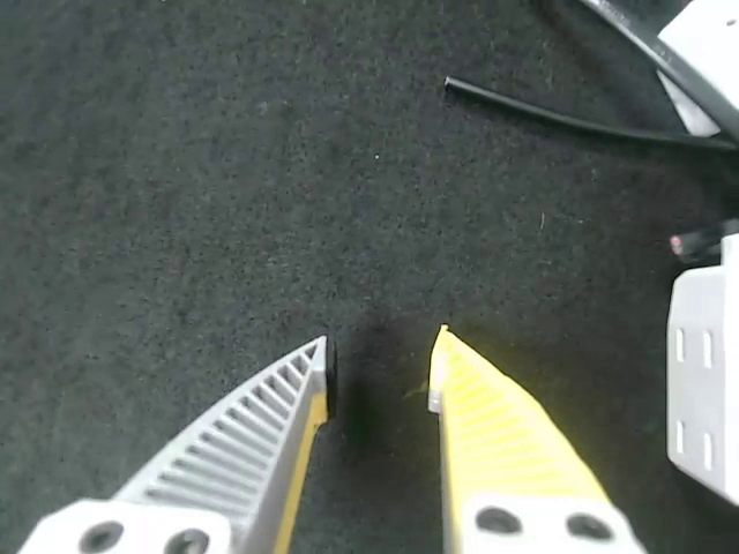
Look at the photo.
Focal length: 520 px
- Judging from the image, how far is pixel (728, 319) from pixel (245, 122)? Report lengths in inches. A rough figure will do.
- Roughly 5 inches.
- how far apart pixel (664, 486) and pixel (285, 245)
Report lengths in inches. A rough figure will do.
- Roughly 4 inches in a straight line.
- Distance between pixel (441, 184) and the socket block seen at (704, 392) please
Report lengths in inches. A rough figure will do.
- That's roughly 3 inches.
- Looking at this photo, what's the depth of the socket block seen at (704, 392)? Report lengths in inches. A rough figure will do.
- Around 5 inches.
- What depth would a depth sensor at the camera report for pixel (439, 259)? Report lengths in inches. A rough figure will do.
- Around 5 inches.
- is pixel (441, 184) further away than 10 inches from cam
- No.
